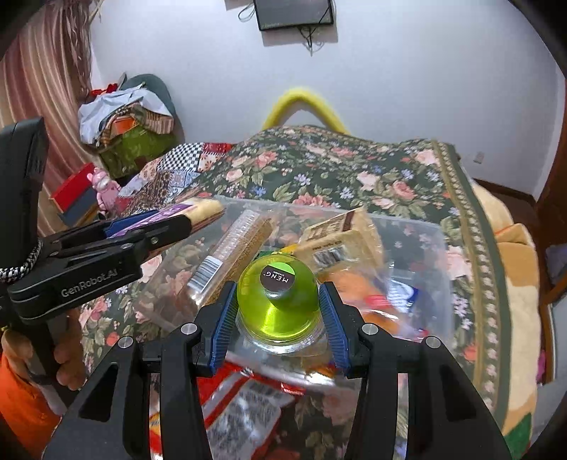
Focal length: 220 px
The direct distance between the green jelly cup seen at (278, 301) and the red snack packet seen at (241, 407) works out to 0.128 m.
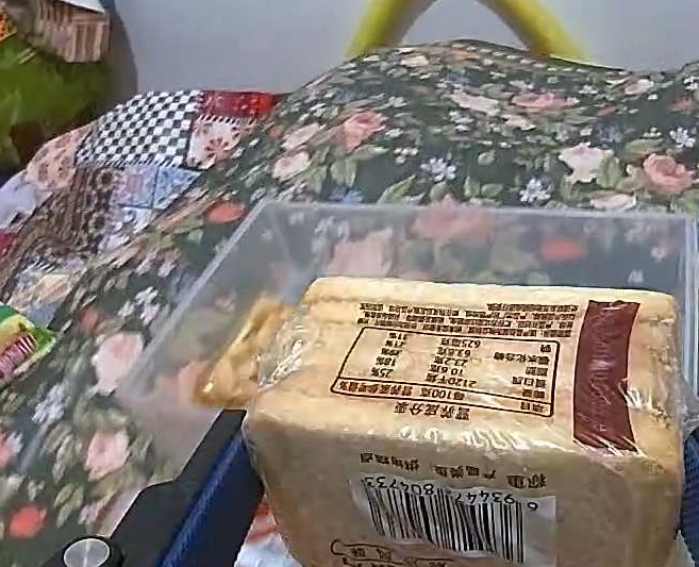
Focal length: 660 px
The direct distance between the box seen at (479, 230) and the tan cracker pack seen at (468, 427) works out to 0.270 m.
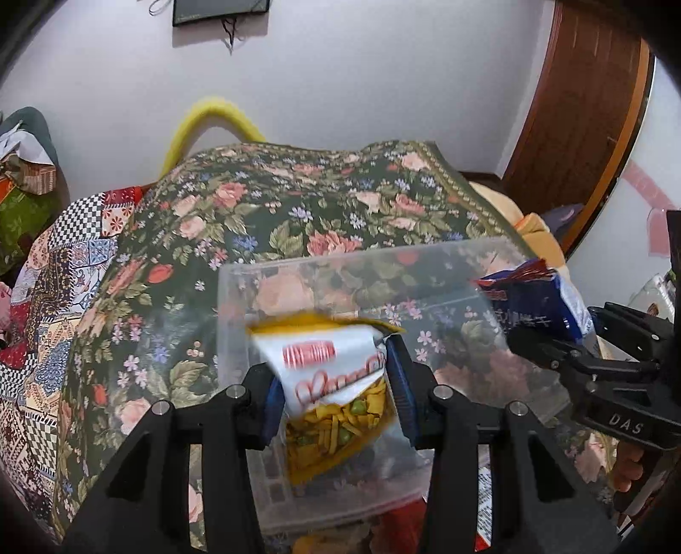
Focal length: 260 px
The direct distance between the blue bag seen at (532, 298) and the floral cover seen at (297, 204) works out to 0.265 m.
